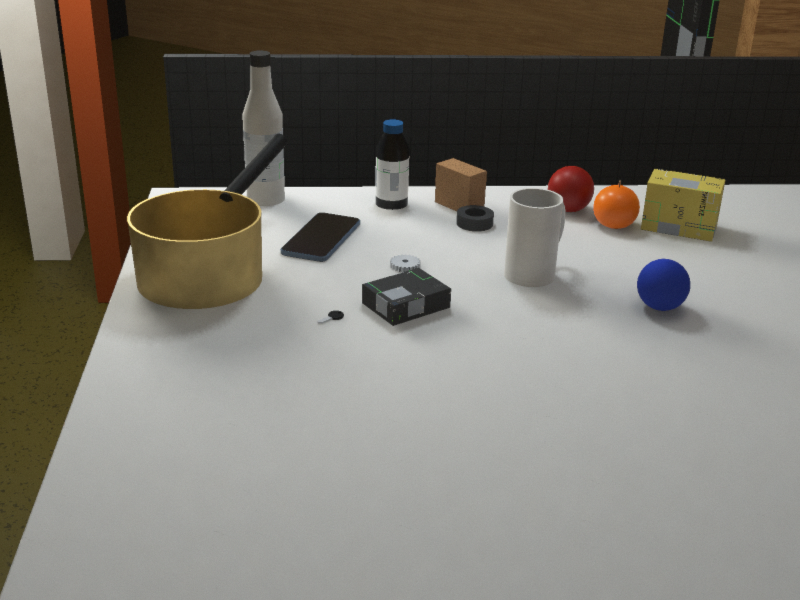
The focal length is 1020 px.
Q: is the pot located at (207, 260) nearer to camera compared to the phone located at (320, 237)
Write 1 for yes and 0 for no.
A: 1
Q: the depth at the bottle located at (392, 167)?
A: about 1.55 m
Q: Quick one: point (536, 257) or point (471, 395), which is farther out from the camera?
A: point (536, 257)
